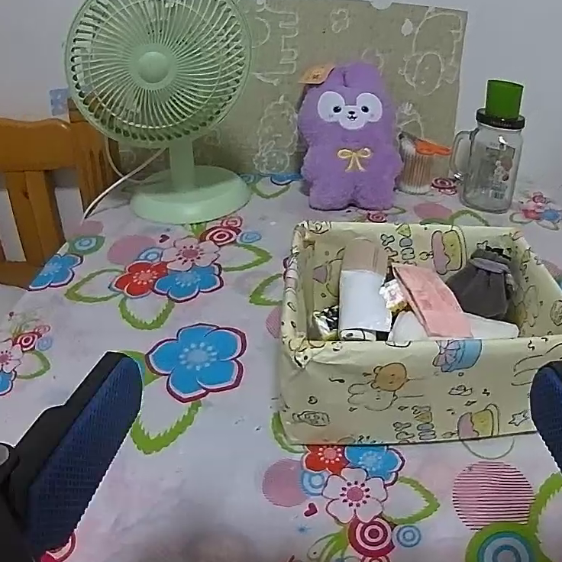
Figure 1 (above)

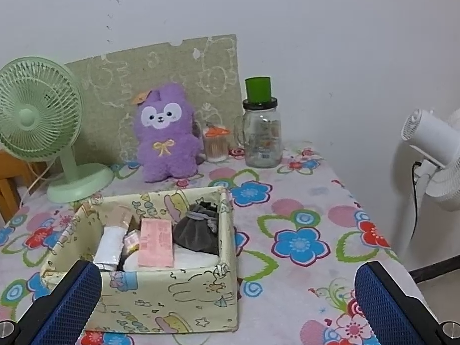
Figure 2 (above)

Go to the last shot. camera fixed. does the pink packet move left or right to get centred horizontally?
right
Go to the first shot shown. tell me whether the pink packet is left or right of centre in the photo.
right
